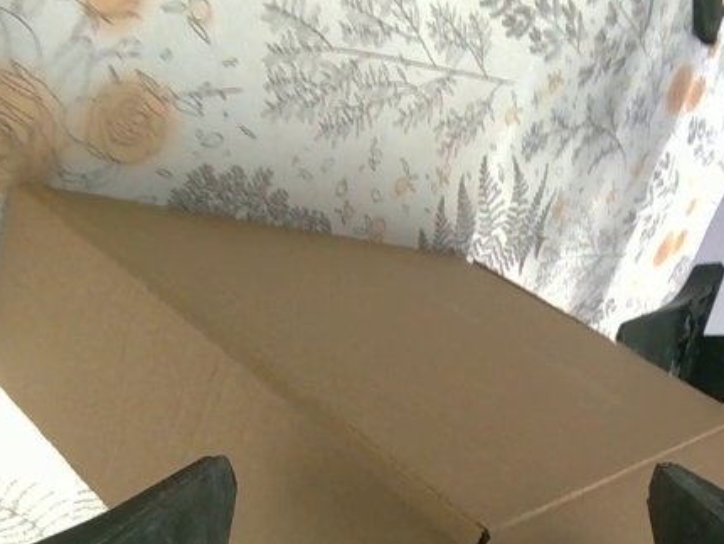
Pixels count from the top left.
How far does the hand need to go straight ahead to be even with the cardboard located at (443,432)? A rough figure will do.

Still 2 cm.

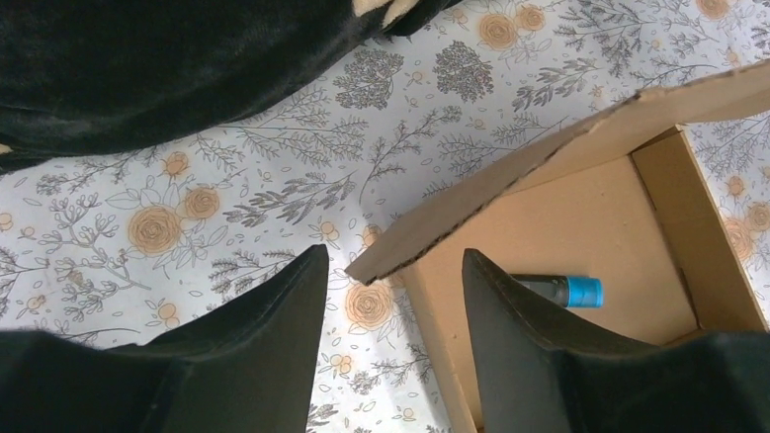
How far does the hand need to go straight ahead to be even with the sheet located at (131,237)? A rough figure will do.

Still 11 cm.

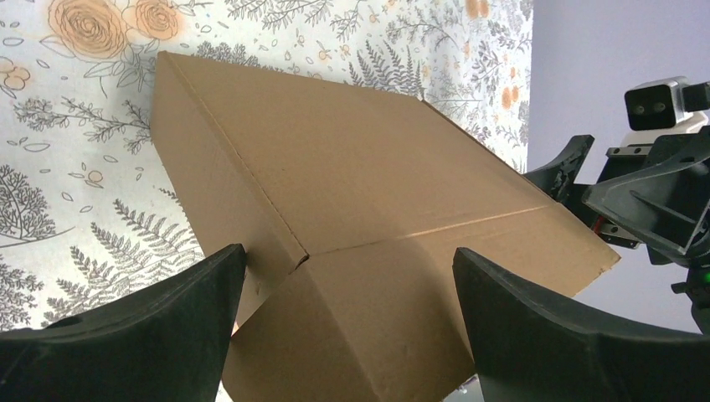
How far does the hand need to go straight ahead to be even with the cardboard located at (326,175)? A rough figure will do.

Still 4 cm.

